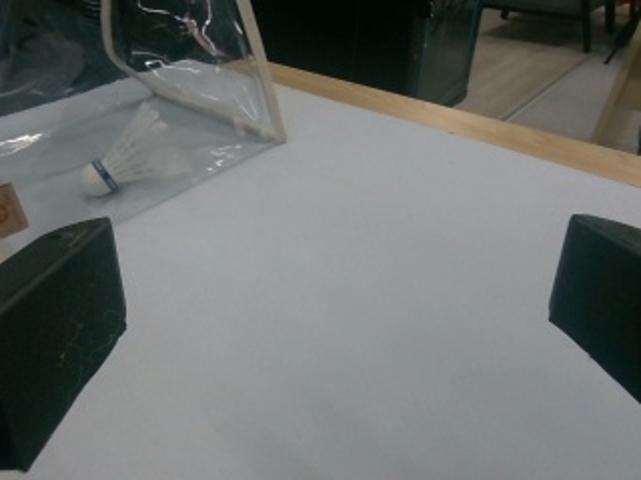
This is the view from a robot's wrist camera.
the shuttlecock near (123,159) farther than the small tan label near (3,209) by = 90 millimetres.
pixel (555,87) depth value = 2413 millimetres.
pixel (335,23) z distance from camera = 1340 millimetres.
